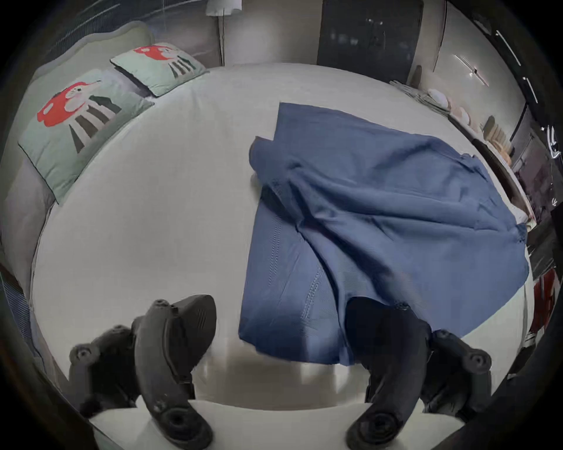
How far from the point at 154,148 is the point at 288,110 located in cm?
21.8

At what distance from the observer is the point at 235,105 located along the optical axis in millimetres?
253

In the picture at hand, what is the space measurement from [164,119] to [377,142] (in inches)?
16.01

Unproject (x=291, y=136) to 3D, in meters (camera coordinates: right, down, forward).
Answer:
(0.013, -0.114, 0.196)

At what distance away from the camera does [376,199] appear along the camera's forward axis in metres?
0.13

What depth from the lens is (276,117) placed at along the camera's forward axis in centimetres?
22.1

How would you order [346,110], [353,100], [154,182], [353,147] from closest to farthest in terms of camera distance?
[154,182] → [353,147] → [346,110] → [353,100]

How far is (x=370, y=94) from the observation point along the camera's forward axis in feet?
1.22

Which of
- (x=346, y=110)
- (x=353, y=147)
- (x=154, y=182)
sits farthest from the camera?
(x=346, y=110)

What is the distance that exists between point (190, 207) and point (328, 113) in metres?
0.24

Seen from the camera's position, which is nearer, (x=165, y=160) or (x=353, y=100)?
(x=165, y=160)

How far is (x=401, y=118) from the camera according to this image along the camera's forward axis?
284 mm

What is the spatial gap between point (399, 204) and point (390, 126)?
225 mm

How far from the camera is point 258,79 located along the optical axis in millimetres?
382

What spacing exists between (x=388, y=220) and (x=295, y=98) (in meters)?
0.30

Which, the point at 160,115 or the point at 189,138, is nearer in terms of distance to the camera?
the point at 189,138

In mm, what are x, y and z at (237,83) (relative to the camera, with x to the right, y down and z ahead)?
(-134, -422, 366)

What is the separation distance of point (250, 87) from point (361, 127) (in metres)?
0.31

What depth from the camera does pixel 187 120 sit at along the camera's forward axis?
229 millimetres

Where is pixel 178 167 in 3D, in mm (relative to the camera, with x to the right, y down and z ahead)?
(-120, -66, 163)

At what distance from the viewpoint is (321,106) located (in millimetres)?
254

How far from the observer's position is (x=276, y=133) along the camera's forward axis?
19.5 centimetres

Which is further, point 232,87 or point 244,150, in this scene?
point 232,87
